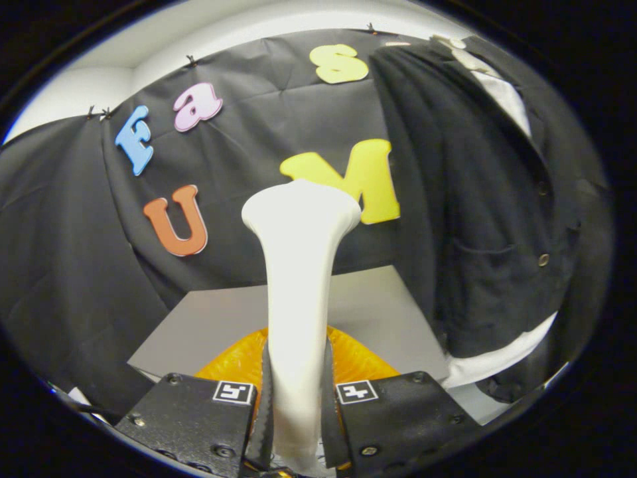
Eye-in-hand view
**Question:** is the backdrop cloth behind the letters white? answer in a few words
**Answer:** no, it's black

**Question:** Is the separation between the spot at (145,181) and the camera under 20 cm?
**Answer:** no

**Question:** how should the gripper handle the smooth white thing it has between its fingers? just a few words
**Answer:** keep a firm, steady grip

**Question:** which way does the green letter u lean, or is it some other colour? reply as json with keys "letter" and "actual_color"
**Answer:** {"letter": "u", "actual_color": "orange-brown"}

